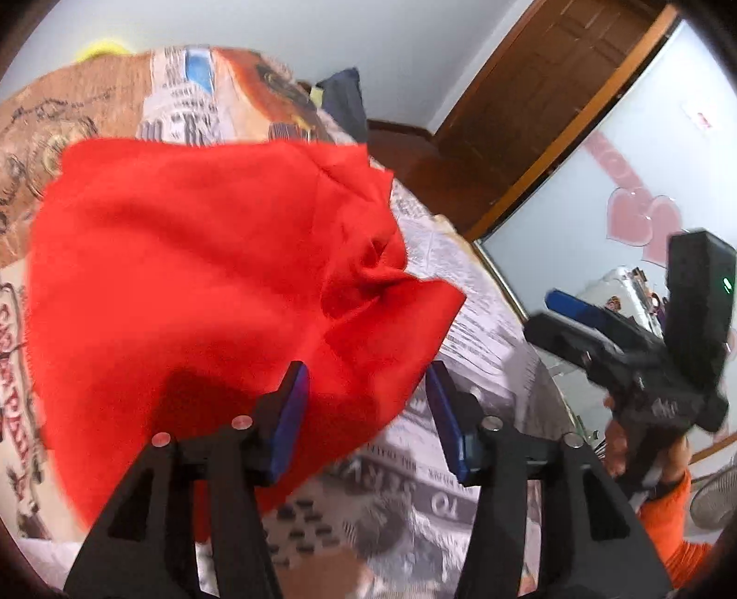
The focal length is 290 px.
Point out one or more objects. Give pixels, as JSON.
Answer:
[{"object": "orange sleeve", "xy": [669, 513]}, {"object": "bed", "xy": [469, 293]}]

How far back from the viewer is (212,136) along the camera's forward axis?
0.850 ft

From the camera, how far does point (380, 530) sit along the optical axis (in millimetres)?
118

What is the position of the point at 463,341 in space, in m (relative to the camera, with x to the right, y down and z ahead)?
(0.084, 0.037, 0.241)

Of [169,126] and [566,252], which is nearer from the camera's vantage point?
[169,126]

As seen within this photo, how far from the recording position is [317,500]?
12.3cm

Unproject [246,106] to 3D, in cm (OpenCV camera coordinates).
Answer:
(-17.4, -27.5, 31.4)

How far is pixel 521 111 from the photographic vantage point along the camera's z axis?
50.00 inches

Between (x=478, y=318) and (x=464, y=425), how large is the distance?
202 millimetres

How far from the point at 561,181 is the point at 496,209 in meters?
0.311

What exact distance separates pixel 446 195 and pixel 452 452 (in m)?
1.713

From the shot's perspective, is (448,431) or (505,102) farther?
(505,102)

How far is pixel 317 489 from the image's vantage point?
5.02 inches

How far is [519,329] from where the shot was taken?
0.930ft

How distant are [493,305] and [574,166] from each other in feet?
3.102

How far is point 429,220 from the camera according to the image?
1.131ft

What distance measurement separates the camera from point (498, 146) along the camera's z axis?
1484mm

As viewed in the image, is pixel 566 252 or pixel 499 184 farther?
pixel 499 184
